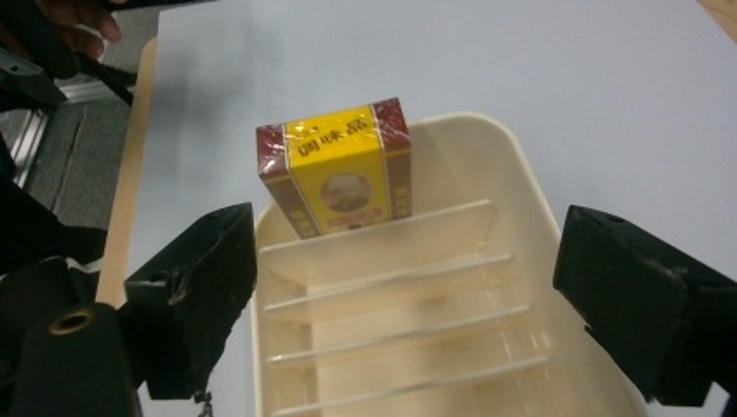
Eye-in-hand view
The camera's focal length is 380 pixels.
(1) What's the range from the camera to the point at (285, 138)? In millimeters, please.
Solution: 148 mm.
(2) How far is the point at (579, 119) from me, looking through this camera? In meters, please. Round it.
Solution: 0.29 m.
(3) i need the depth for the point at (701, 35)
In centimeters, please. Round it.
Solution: 32 cm.
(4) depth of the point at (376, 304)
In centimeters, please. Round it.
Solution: 23 cm.
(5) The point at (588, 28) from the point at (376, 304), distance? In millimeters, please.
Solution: 308 mm.
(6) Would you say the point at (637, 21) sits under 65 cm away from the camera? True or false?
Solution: True.
